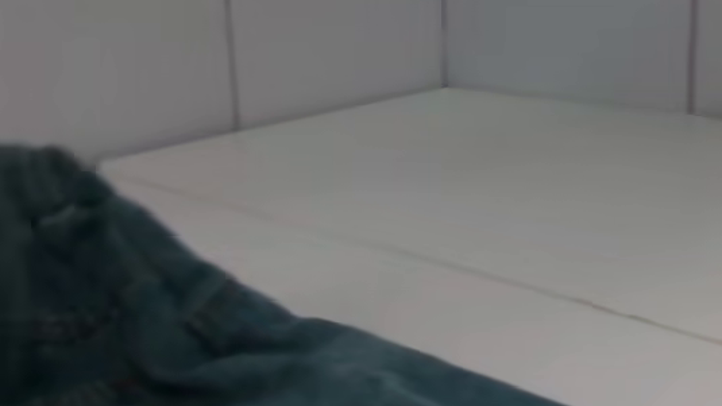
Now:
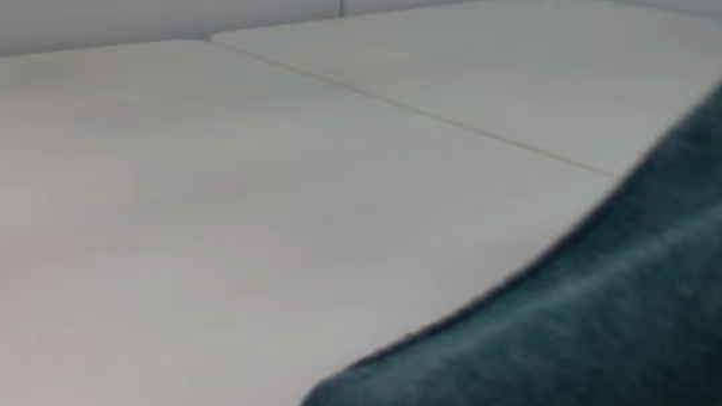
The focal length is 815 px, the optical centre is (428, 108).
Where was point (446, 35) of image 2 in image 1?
[336, 141]
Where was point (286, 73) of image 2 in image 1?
[171, 198]
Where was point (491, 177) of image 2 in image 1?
[354, 287]
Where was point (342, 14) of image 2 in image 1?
[235, 127]
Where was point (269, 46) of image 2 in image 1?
[157, 170]
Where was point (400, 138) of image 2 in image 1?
[272, 256]
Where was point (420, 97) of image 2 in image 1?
[300, 210]
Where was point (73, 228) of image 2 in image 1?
out of view
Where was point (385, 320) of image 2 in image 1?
out of view
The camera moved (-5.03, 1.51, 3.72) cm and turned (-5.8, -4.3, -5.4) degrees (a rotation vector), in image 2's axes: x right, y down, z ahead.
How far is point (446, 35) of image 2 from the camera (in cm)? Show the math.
In image 1: (336, 141)
Lens distortion: small
With the camera's turn undone = (336, 141) rotated by (5.8, 4.3, 5.4) degrees = (399, 53)
Shift in x = 399 - 446 = -47 px
Pixels from centre = 399 - 428 = -29 px
Depth = (focal length * move right - pixels from centre * move ahead) / shift = (815 * (-5.03) - (-29) * 3.72) / (-47) = (-4099.45 - (-107.88)) / (-47) = -3991.57 / (-47) = 84.9 cm
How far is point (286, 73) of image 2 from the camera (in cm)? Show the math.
In image 1: (171, 198)
Lens distortion: small
With the camera's turn undone = (171, 198) rotated by (5.8, 4.3, 5.4) degrees = (235, 93)
Shift in x = 235 - 286 = -51 px
Pixels from centre = 235 - 428 = -193 px
Depth = (focal length * move right - pixels from centre * move ahead) / shift = (815 * (-5.03) - (-193) * 3.72) / (-51) = (-4099.45 - (-717.96)) / (-51) = -3381.49 / (-51) = 66.3 cm
